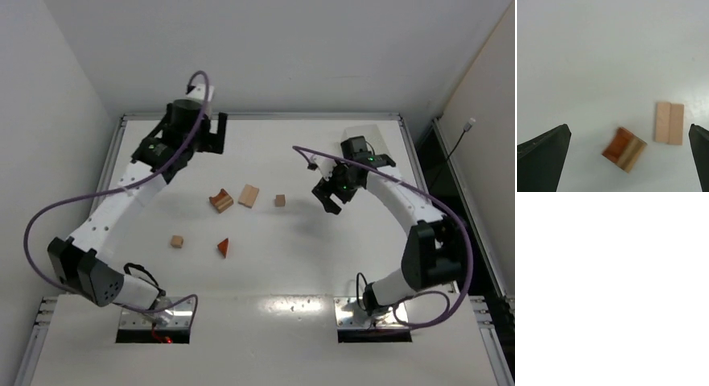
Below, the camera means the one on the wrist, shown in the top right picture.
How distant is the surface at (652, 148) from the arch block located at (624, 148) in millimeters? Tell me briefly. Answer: Best guess: 54 mm.
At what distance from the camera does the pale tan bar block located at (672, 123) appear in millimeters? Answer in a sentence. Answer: Its depth is about 371 mm.
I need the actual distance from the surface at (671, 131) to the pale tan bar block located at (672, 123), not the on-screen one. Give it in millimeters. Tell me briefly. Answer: About 16 mm.
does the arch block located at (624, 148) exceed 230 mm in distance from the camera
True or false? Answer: True
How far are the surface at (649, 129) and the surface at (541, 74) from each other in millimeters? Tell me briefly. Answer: Roughly 251 mm.
